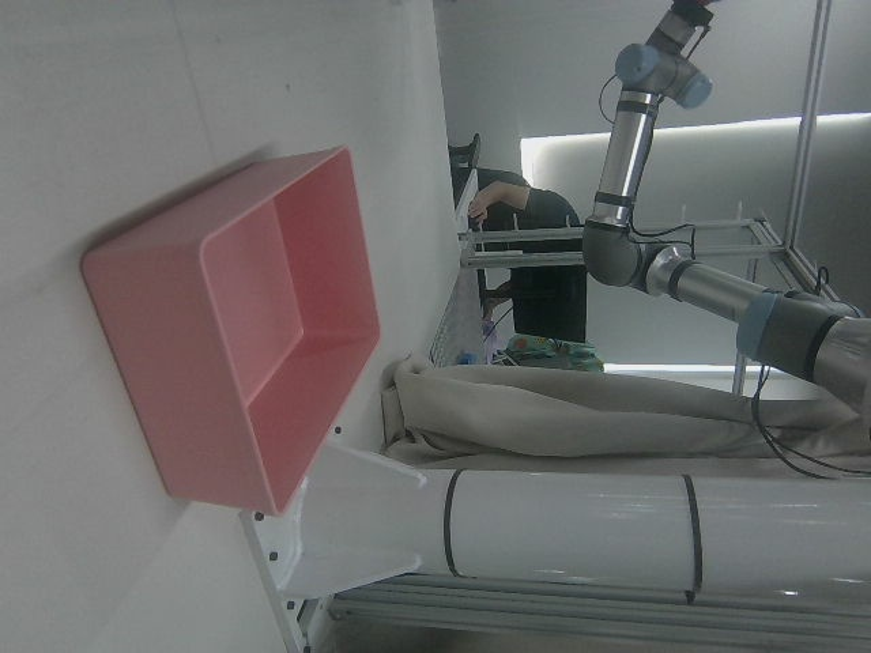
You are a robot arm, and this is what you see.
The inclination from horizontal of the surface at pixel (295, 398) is 89 deg.
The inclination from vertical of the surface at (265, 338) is 89 deg.
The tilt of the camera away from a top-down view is 78 deg.
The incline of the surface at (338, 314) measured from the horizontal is 90 deg.
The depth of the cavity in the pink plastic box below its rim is 10 cm.
